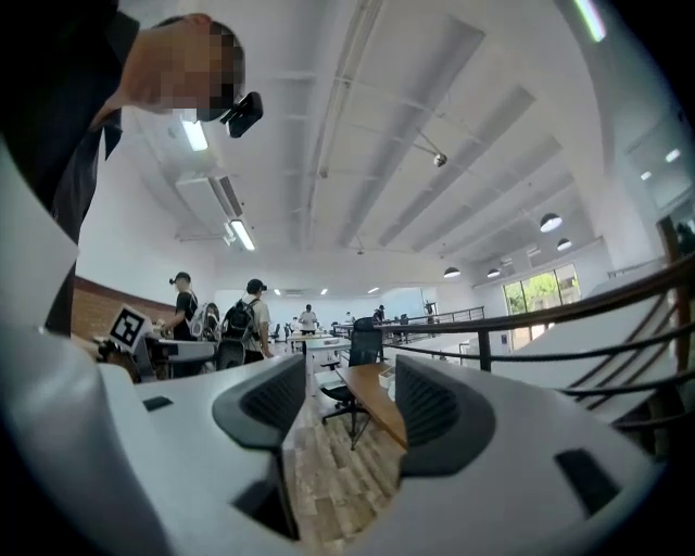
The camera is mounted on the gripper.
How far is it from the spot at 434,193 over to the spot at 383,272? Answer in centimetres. Roughly 295.6 centimetres.
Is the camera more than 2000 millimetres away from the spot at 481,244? Yes.
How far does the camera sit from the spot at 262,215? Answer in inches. Roughly 127.8 inches.
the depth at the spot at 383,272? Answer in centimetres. Roughly 547.4 centimetres.
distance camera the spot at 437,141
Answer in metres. Roughly 2.058 metres.
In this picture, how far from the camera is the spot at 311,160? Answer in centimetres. Roughly 210.0 centimetres.
